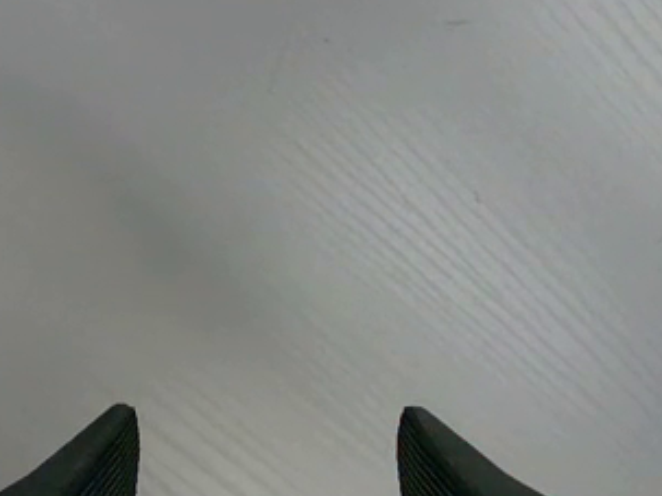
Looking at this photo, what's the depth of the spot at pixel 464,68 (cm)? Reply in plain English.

I'd say 26.1 centimeters.

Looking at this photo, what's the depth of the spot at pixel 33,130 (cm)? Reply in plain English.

I'd say 25.2 centimeters.

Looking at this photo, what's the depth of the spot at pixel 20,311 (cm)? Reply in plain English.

I'd say 25.4 centimeters.

